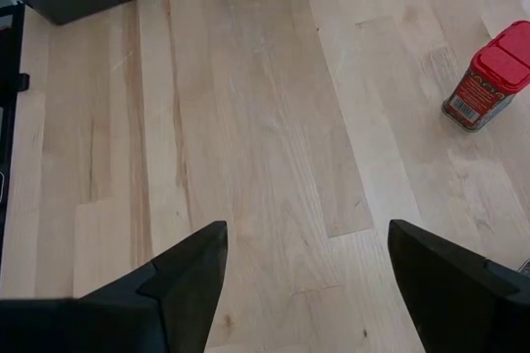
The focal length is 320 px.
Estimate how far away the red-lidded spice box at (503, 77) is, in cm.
26.4
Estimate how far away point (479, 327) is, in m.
0.06
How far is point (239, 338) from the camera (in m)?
0.30
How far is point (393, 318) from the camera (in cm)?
28.9
